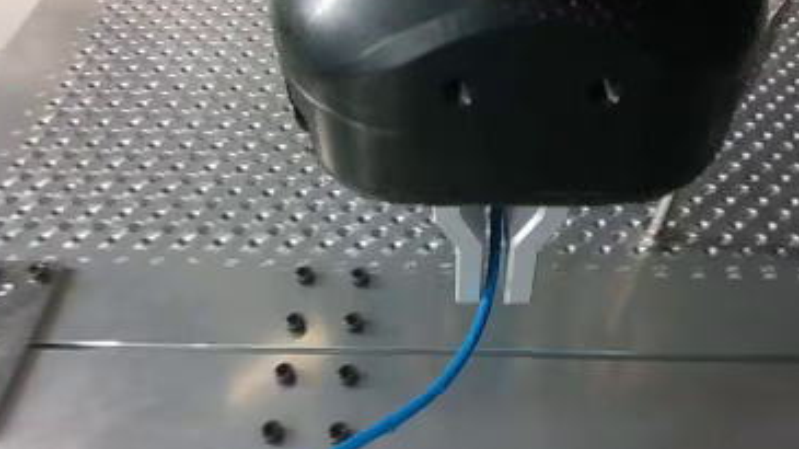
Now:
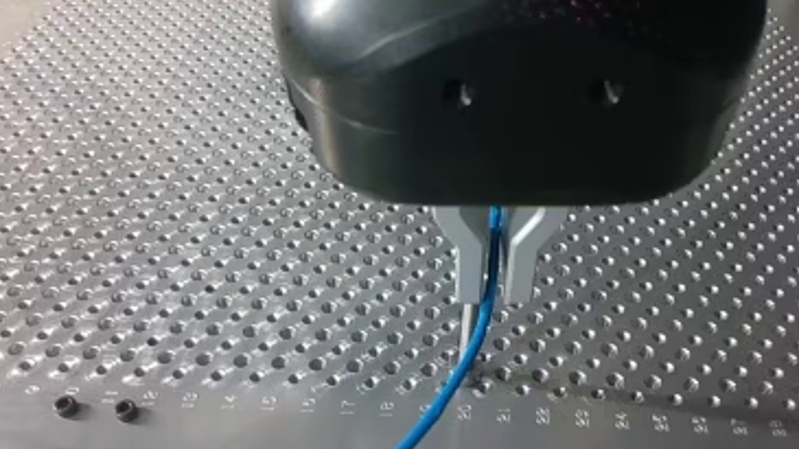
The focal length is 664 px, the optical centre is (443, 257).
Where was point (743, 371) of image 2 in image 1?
out of view
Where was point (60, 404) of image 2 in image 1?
[298, 273]
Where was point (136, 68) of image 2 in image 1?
out of view
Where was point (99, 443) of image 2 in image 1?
[343, 304]
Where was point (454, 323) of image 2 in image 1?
hidden
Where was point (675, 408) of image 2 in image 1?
out of view
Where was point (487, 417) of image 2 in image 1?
[682, 274]
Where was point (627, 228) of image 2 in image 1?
[774, 106]
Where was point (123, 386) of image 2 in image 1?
[348, 257]
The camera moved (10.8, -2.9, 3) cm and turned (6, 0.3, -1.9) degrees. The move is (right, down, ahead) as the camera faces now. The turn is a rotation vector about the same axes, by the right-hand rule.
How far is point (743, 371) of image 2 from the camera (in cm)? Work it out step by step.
In image 1: out of view, so can't triangulate
Estimated depth ~ 36.7 cm
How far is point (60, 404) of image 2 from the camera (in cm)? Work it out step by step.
In image 1: (298, 273)
Lens distortion: small
With the camera's turn undone = (298, 273) rotated by (-6, -0.3, 1.9) degrees = (292, 338)
Parallax in x = 292 - 60 = 232 px
Pixels from centre = 292 - 443 = -151 px
Depth = (focal length * move right - pixels from centre * move ahead) / parallax = (664 * 10.8 - (-151) * 3) / 232 = (7171.2 - (-453)) / 232 = 7624.2 / 232 = 32.9 cm
